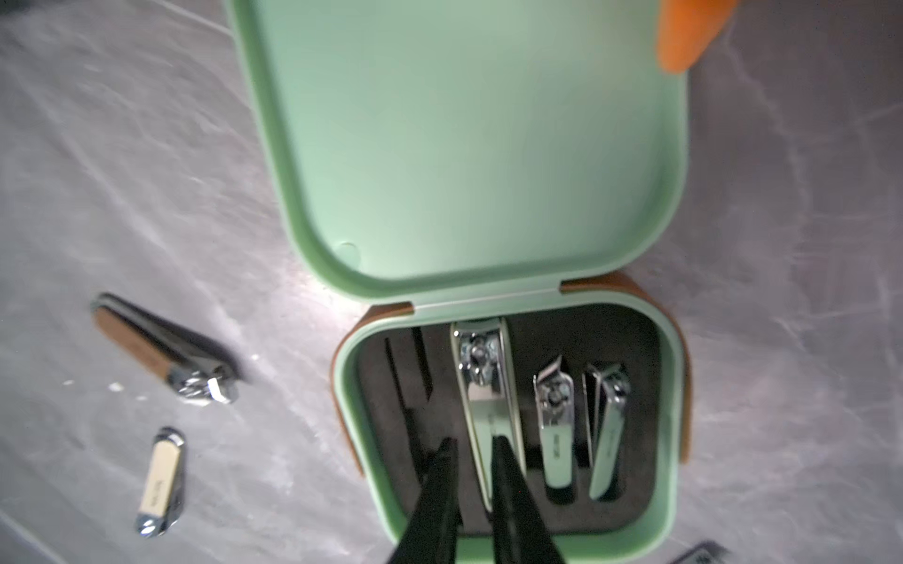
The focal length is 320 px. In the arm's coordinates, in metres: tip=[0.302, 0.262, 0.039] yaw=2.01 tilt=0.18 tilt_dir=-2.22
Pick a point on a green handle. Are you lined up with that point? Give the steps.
Green handle: pixel (482, 370)
Spot straight below the gripper: (463, 416)
Error right in the image ~ 0.005 m
Error up in the image ~ 0.018 m
Image right, in the arm's axes = (cos(yaw), sin(yaw)) = (cos(2.01), sin(2.01)) = (-0.425, 0.905)
Image up, in the arm's axes = (-sin(yaw), cos(yaw)) = (-0.905, -0.425)
Move = error right * image right + error up * image up = 0.005 * (-0.425, 0.905) + 0.018 * (-0.905, -0.425) = (-0.018, -0.003) m
Goal = tip + move = (0.302, 0.262) + (-0.018, -0.003) = (0.284, 0.259) m
Distance to move = sqrt((-0.018)**2 + (-0.003)**2) = 0.018 m
Lined up (within 0.02 m)? 0.018 < 0.02, so yes
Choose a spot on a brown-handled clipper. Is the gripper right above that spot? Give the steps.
Brown-handled clipper: pixel (161, 350)
Spot straight below the gripper: (463, 416)
Error right in the image ~ -0.116 m
Error up in the image ~ 0.016 m
Image right, in the arm's axes = (cos(yaw), sin(yaw)) = (cos(2.01), sin(2.01)) = (-0.425, 0.905)
Image up, in the arm's axes = (-sin(yaw), cos(yaw)) = (-0.905, -0.425)
Move = error right * image right + error up * image up = -0.116 * (-0.425, 0.905) + 0.016 * (-0.905, -0.425) = (0.035, -0.112) m
Goal = tip + move = (0.302, 0.262) + (0.035, -0.112) = (0.337, 0.150) m
Distance to move = sqrt(0.035**2 + (-0.112)**2) = 0.117 m
Lined up (within 0.02 m)? 0.117 >= 0.02, so no
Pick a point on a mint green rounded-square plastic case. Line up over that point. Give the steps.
Mint green rounded-square plastic case: pixel (470, 145)
Spot straight below the gripper: (463, 416)
Error right in the image ~ -0.001 m
Error up in the image ~ 0.083 m
Image right, in the arm's axes = (cos(yaw), sin(yaw)) = (cos(2.01), sin(2.01)) = (-0.425, 0.905)
Image up, in the arm's axes = (-sin(yaw), cos(yaw)) = (-0.905, -0.425)
Move = error right * image right + error up * image up = -0.001 * (-0.425, 0.905) + 0.083 * (-0.905, -0.425) = (-0.075, -0.036) m
Goal = tip + move = (0.302, 0.262) + (-0.075, -0.036) = (0.227, 0.226) m
Distance to move = sqrt((-0.075)**2 + (-0.036)**2) = 0.083 m
Already lined up (within 0.02 m)? 0.083 >= 0.02, so no
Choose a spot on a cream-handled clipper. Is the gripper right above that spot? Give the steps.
Cream-handled clipper: pixel (161, 480)
Spot straight below the gripper: (463, 416)
Error right in the image ~ -0.141 m
Error up in the image ~ -0.052 m
Image right, in the arm's axes = (cos(yaw), sin(yaw)) = (cos(2.01), sin(2.01)) = (-0.425, 0.905)
Image up, in the arm's axes = (-sin(yaw), cos(yaw)) = (-0.905, -0.425)
Move = error right * image right + error up * image up = -0.141 * (-0.425, 0.905) + (-0.052) * (-0.905, -0.425) = (0.107, -0.106) m
Goal = tip + move = (0.302, 0.262) + (0.107, -0.106) = (0.409, 0.156) m
Distance to move = sqrt(0.107**2 + (-0.106)**2) = 0.151 m
Lined up (within 0.02 m)? 0.151 >= 0.02, so no
